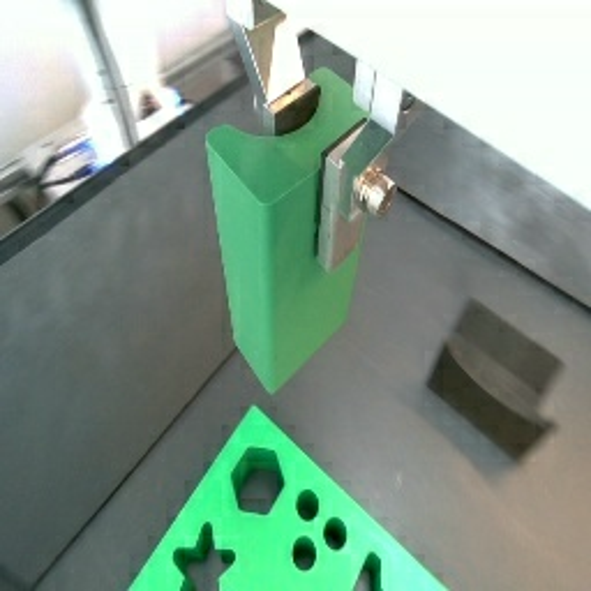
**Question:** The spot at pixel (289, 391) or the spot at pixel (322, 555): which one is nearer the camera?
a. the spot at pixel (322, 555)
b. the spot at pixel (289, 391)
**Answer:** a

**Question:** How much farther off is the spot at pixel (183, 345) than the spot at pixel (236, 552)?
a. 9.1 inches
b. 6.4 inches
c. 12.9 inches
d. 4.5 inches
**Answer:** d

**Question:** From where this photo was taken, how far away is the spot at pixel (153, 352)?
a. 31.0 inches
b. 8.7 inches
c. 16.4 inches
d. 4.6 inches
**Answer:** c

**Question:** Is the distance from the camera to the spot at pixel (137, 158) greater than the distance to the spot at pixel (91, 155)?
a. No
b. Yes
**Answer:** a

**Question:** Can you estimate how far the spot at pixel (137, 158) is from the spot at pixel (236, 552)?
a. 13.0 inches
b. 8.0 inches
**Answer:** a

